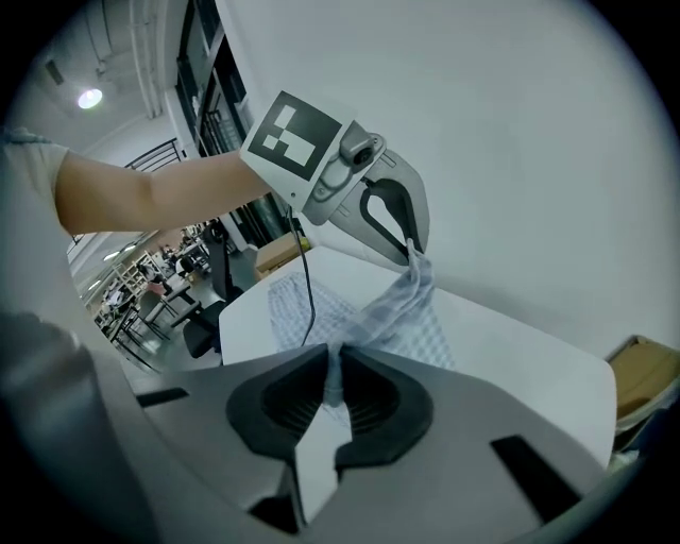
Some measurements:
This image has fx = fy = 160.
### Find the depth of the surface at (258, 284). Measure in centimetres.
71.4cm.

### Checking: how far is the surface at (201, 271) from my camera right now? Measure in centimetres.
318.8cm.

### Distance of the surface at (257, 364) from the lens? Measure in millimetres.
68mm.

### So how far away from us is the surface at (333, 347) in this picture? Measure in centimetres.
10.2cm.

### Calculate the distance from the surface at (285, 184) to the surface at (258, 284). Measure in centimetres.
70.7cm.

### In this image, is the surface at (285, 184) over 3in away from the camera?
Yes.

